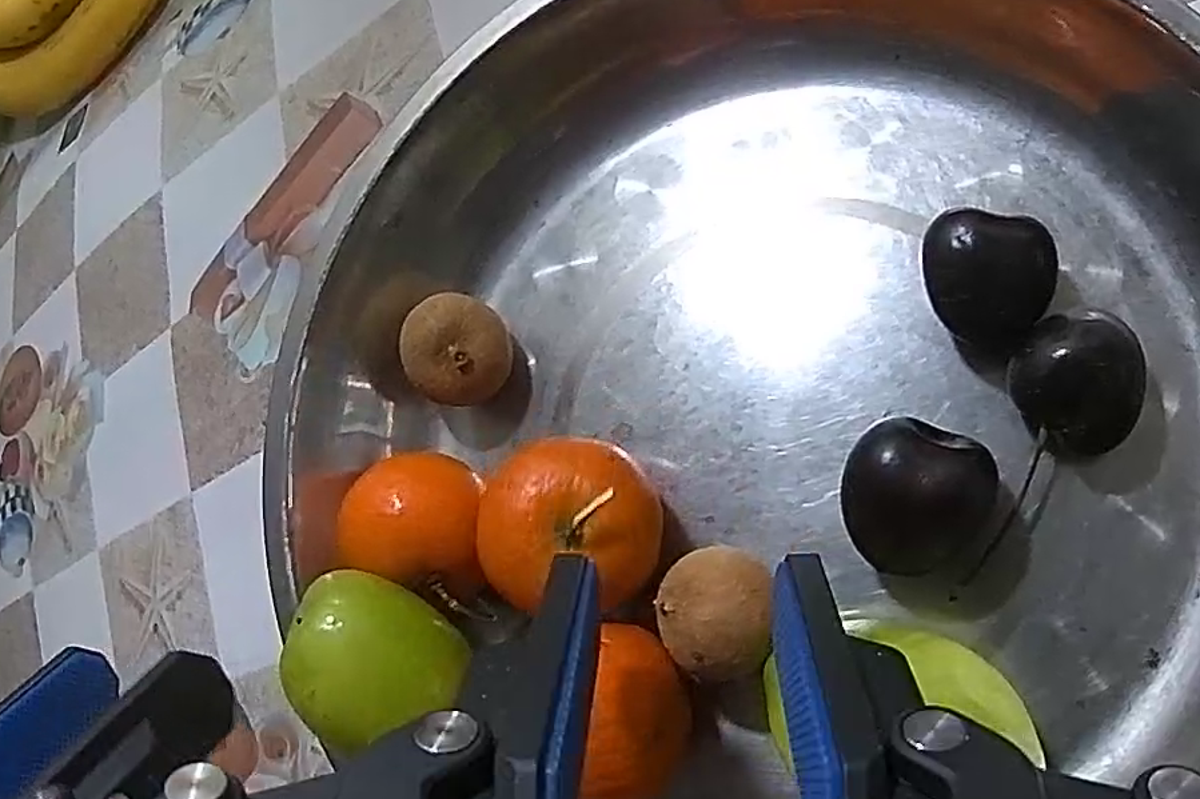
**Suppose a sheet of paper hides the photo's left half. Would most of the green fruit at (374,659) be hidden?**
yes

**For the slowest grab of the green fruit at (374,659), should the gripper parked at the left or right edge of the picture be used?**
right

